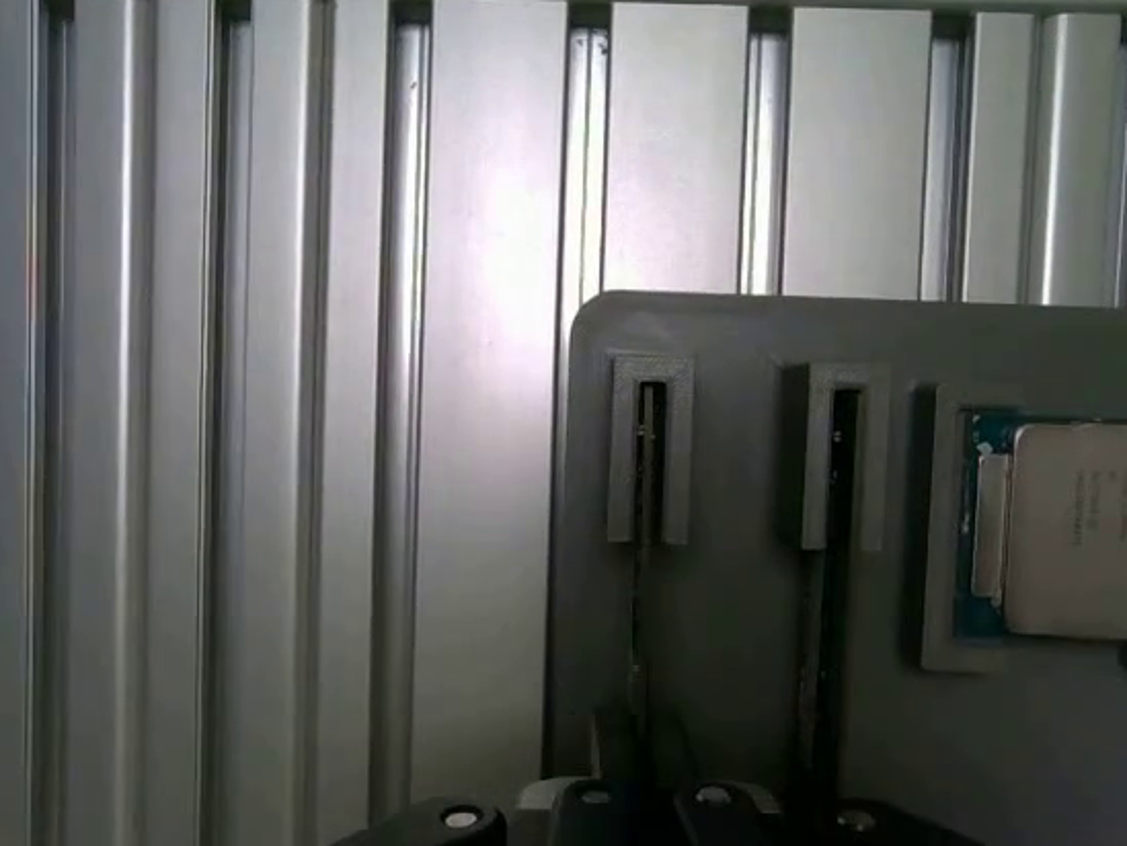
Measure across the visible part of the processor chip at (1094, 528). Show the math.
Physical size ≈ 4.3 cm
Edge pixels: (1089, 639), (1100, 419)
Apparent size = √((1100 − 1089)² + (639 − 419)²) = 220 px
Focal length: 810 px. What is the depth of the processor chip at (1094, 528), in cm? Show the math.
Depth = focal length × physical size / apparent size = 810 × 4.3 / 220 = 15.8 cm
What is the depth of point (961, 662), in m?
0.16
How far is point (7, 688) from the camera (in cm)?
17.5
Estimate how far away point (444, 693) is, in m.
0.17
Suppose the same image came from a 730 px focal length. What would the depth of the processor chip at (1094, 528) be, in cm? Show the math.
Depth = focal length × physical size / apparent size = 730 × 4.3 / 220 = 14.3 cm
